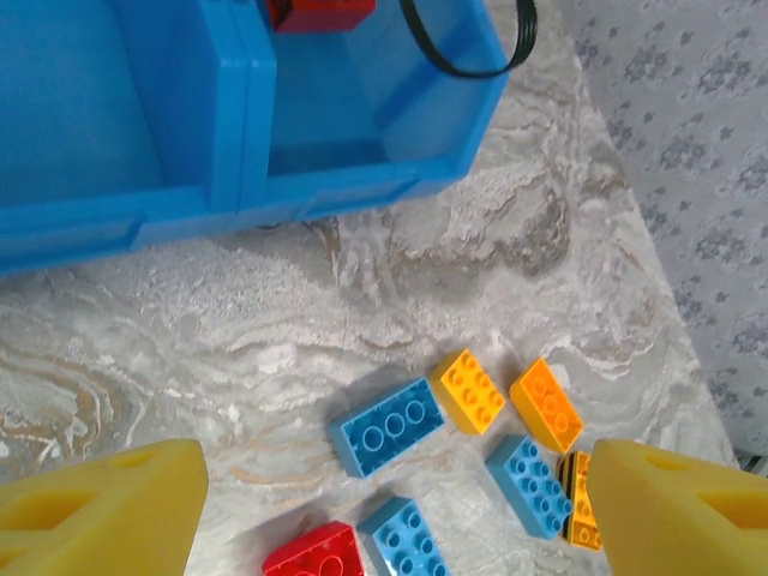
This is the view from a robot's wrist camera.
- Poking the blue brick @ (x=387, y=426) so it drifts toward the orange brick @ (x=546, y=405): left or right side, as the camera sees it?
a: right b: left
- b
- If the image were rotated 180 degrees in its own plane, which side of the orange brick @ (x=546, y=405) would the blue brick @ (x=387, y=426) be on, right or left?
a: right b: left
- a
